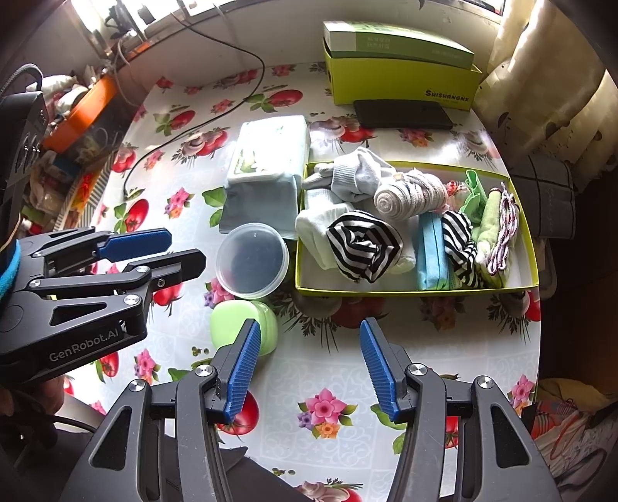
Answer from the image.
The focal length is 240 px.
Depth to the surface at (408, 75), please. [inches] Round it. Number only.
11
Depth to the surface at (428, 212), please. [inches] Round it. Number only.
9
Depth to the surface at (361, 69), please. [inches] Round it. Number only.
11
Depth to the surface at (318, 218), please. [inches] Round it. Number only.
9
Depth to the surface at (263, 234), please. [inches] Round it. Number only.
9
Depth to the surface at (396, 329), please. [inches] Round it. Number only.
9
